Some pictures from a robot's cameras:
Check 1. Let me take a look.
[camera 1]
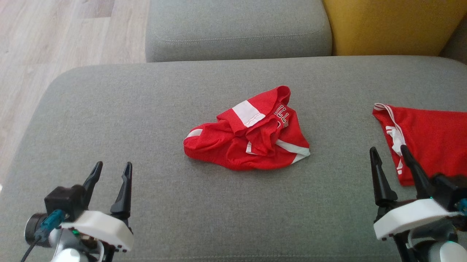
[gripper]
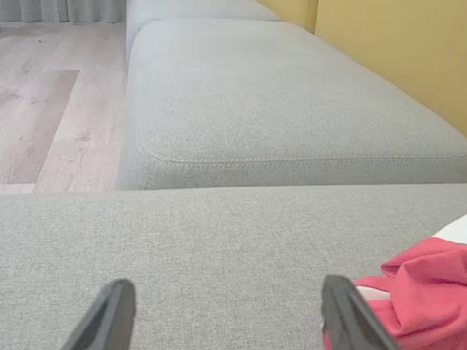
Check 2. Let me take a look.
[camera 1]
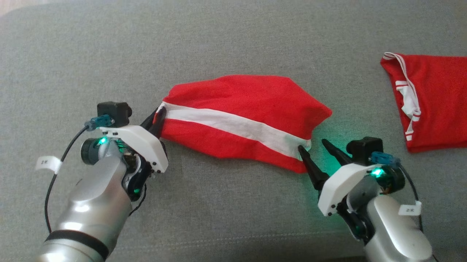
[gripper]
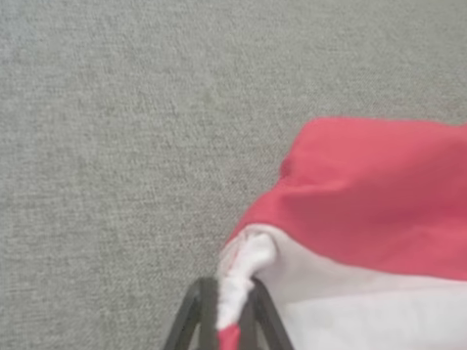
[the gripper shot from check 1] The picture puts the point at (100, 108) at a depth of 188.2 cm.
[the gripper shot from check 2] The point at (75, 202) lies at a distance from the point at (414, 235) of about 9.5 cm.
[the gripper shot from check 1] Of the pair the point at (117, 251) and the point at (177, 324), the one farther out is the point at (117, 251).
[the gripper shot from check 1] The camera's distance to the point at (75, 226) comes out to 42.8 cm.
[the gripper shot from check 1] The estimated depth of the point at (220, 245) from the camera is 39.8 cm.
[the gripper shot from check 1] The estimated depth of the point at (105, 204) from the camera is 47.8 cm.
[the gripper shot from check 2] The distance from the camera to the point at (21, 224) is 12.8 cm.
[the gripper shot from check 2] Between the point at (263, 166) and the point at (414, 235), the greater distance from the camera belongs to the point at (263, 166).
